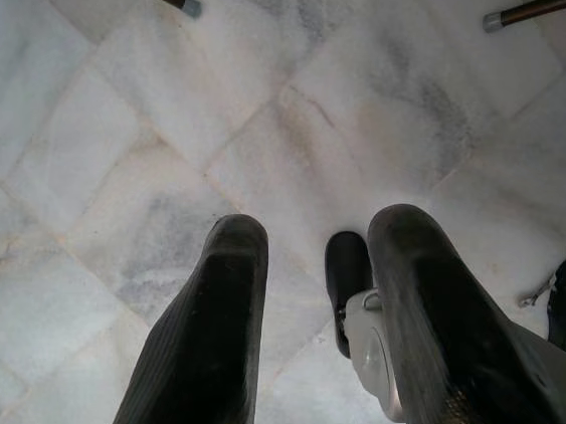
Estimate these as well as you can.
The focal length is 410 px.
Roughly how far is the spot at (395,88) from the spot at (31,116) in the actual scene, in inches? About 24.0in.
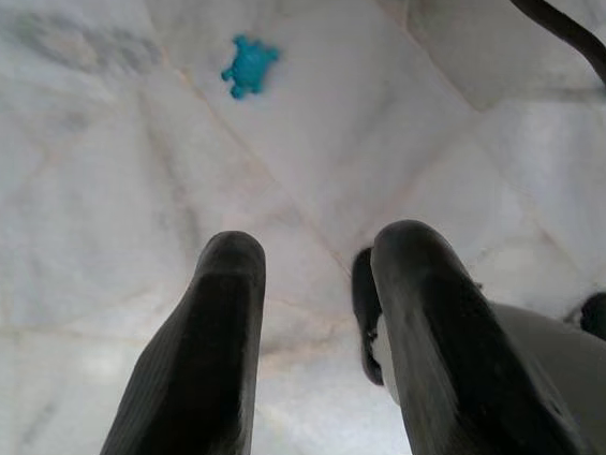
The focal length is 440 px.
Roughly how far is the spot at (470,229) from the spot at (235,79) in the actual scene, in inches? About 16.0in.
